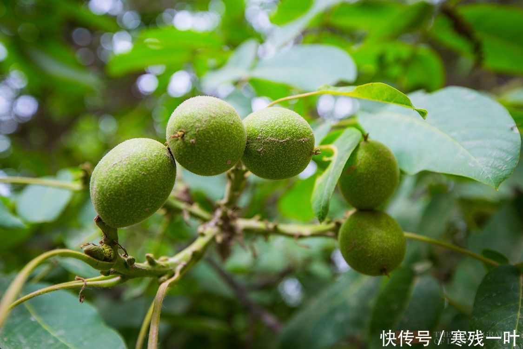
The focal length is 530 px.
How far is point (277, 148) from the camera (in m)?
0.265
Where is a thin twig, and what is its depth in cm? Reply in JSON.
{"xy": [72, 285], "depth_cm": 26.3}
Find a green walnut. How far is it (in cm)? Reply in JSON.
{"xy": [132, 182], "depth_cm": 24.8}
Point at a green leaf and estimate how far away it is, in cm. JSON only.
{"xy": [163, 50], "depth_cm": 52.1}
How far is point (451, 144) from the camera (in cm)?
29.4
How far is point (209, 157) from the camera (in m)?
0.257
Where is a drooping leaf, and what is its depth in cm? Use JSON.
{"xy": [374, 95], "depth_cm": 27.0}
